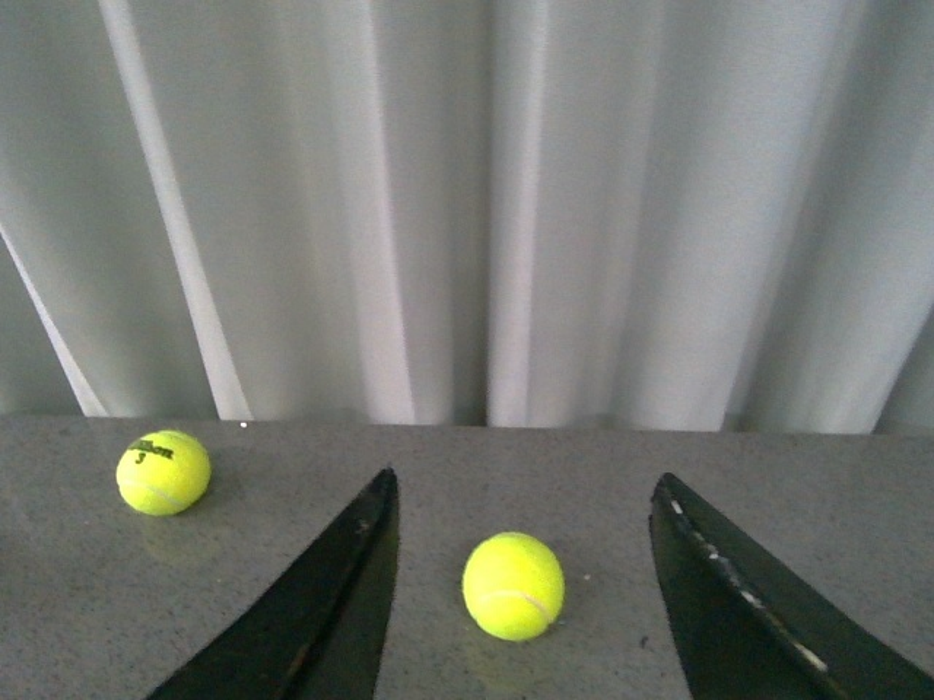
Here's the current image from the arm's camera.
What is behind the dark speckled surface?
A pale grey curtain
I'd like the distance from the camera to the yellow ball at pixel (x=511, y=585). Answer in a sentence.
The scene depth at the yellow ball at pixel (x=511, y=585) is 360mm.
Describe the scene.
Two yellow-green tennis balls rest on a dark, speckled surface, one near the left and one between the black gripper fingers. A pale grey curtain with vertical folds hangs behind the surface.
Quick check: width of the yellow ball at pixel (x=511, y=585)? Answer in a sentence.
The width of the yellow ball at pixel (x=511, y=585) is 67mm.
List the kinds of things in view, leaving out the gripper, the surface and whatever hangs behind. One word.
Balls
